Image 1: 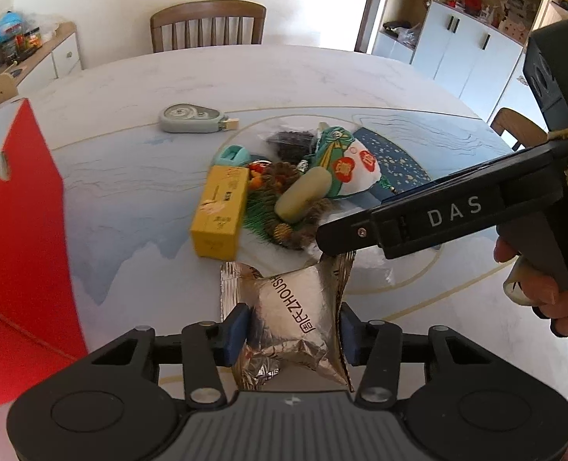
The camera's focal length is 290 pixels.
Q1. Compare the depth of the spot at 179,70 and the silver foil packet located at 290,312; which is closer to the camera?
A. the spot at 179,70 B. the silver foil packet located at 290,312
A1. B

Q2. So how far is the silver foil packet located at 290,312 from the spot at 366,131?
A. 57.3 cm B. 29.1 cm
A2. B

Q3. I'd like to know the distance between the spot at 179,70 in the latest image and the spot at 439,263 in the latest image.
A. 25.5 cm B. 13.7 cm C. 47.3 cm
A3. C

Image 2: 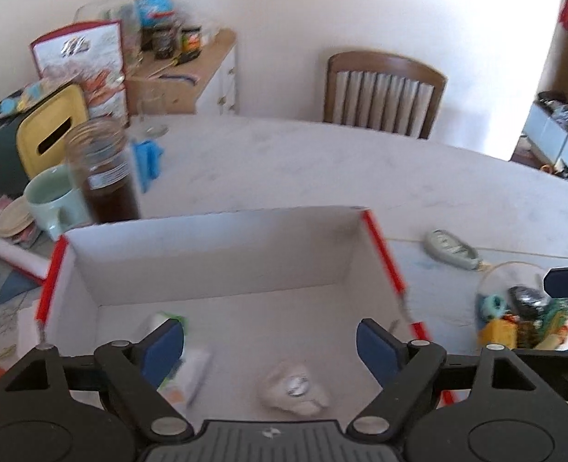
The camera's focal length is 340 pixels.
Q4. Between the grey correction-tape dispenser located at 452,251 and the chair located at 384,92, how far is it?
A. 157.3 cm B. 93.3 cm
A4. B

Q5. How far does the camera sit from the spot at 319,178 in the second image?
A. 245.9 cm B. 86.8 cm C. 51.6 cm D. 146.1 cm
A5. C

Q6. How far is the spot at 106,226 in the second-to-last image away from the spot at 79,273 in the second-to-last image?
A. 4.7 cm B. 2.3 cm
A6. A

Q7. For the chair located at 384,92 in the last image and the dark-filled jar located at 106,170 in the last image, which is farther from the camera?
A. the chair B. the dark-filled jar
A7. A

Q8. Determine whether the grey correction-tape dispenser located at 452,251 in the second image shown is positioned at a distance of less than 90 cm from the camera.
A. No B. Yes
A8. B

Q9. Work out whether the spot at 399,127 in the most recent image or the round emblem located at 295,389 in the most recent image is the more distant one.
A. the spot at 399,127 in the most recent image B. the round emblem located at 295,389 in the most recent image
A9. A

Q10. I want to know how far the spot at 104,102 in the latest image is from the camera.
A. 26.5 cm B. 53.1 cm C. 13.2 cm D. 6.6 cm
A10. B

